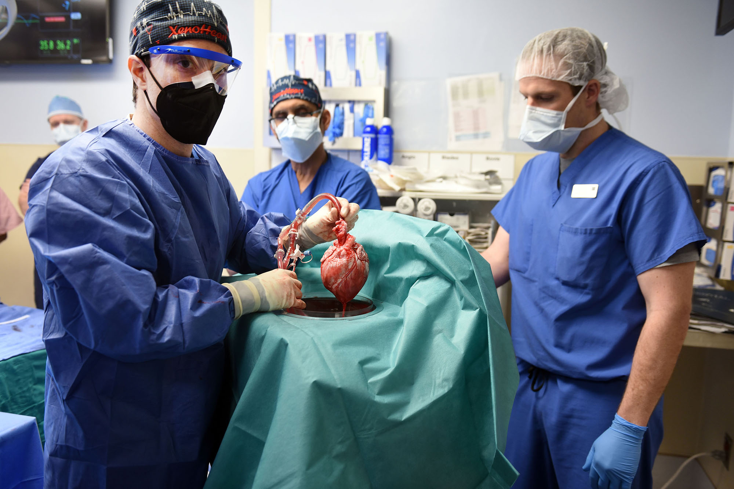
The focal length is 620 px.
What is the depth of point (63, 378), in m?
0.86
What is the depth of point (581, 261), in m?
1.22
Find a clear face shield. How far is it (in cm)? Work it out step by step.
Location: (193, 68)
Edge pixels: (149, 61), (236, 73)
Apparent size = √((236 − 149)² + (73 − 61)²) = 88 px
True size ≈ 13.1 cm
Depth = focal length × true size ÷ apparent size = 620 × 13.1 ÷ 88 = 92.3 cm
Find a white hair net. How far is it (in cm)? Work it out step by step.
Location: (573, 64)
Edge pixels: (527, 43), (626, 89)
Apparent size = √((626 − 527)² + (89 − 43)²) = 109 px
True size ≈ 22.2 cm
Depth = focal length × true size ÷ apparent size = 620 × 22.2 ÷ 109 = 126.3 cm
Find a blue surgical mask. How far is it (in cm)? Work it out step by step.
Location: (551, 128)
Edge pixels: (519, 133), (602, 117)
Apparent size = √((602 − 519)² + (133 − 117)²) = 85 px
True size ≈ 17.7 cm
Depth = focal length × true size ÷ apparent size = 620 × 17.7 ÷ 85 = 129.1 cm
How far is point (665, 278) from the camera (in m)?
1.11
